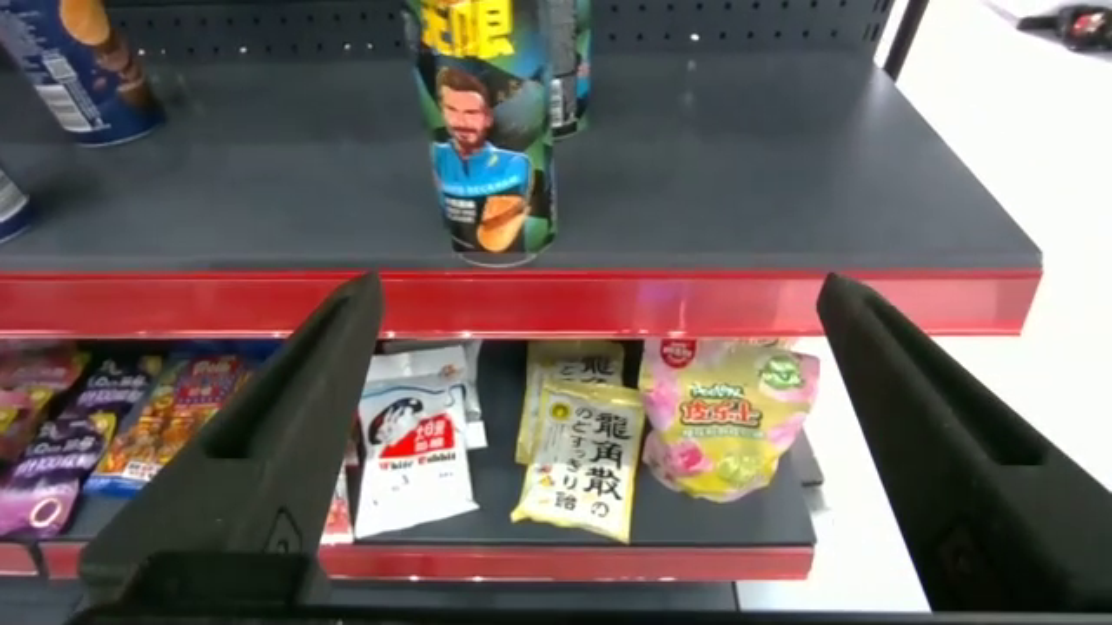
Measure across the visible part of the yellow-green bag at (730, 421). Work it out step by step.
Real size ≈ 15.1 cm
Edges: (650, 421), (803, 421)
Size in pixels = 803 − 650 = 153 px
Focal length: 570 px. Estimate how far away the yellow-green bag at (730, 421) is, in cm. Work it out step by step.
Depth = focal length × real size ÷ size in pixels = 570 × 15.1 ÷ 153 = 56.3 cm
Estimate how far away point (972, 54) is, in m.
2.234
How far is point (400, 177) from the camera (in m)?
0.383
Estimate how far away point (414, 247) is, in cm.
32.8
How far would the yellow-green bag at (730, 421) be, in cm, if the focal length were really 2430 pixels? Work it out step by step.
Depth = focal length × real size ÷ size in pixels = 2430 × 15.1 ÷ 153 = 239.8 cm
